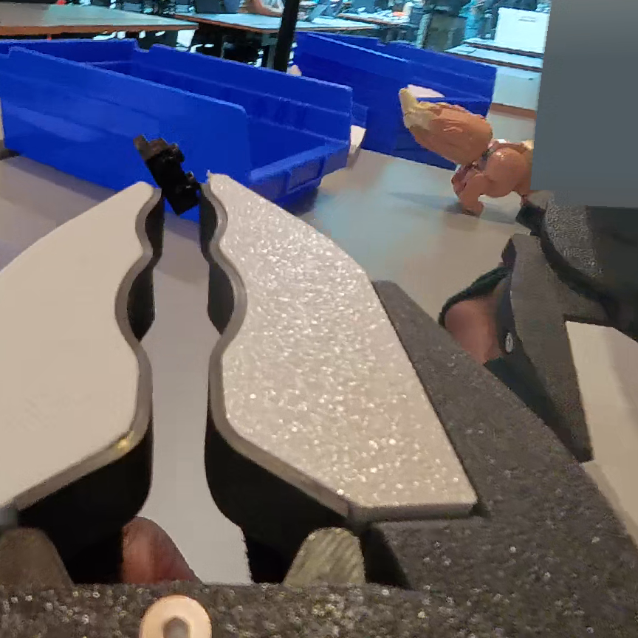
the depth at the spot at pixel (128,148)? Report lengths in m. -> I'd estimate 0.455 m.
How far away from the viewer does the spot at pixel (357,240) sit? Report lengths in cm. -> Roughly 51.0 cm from the viewpoint.
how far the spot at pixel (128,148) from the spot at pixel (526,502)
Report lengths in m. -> Best guess: 0.450 m.
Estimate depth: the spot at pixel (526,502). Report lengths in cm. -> Looks like 7.4 cm.
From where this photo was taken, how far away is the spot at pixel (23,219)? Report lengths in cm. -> The camera is 39.7 cm from the spot at pixel (23,219).
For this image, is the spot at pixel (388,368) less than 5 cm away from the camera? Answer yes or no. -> no
